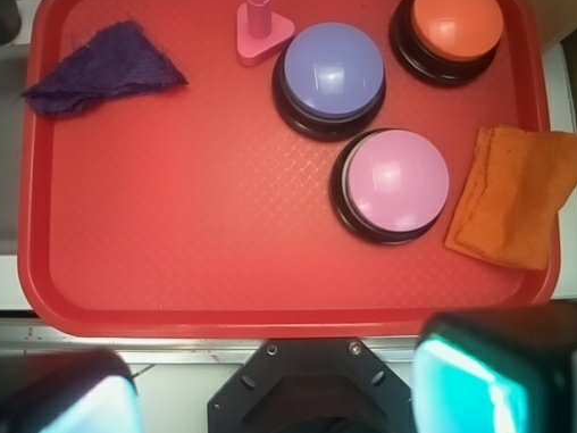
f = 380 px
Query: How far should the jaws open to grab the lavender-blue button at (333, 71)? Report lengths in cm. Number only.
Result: 7.2
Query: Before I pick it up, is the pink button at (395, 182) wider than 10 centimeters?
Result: No.
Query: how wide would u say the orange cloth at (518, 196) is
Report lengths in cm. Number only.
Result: 6.8
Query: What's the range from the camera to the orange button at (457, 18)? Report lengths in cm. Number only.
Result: 26.0
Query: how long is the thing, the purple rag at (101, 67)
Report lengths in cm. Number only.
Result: 10.4
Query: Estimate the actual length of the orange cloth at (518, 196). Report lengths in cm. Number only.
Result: 10.5
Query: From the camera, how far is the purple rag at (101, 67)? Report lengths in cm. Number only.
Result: 27.7
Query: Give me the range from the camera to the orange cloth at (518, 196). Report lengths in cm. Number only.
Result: 27.2
